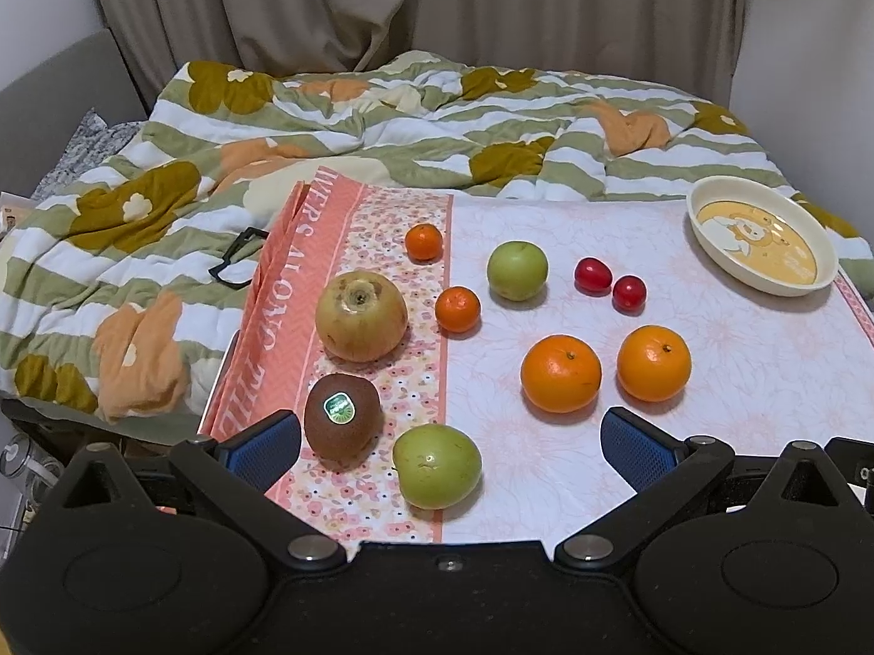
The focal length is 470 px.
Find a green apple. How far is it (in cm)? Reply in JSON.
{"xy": [518, 264], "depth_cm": 38.3}
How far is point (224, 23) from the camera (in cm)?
118.3
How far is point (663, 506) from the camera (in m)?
0.071
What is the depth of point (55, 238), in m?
0.672
